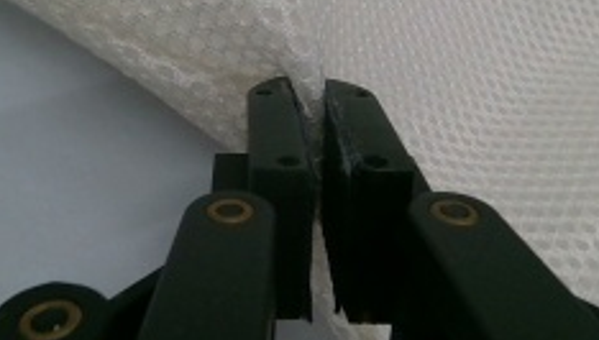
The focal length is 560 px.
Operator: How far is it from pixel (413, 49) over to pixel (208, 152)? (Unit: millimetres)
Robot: Just about 80 mm.
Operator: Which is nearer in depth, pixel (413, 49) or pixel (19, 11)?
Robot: The closer one is pixel (19, 11).
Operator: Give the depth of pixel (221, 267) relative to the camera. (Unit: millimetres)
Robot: It's about 64 mm away.
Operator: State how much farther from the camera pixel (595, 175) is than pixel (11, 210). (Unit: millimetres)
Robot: 56 mm more distance.
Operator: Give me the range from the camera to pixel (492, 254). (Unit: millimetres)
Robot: It's 69 mm away.
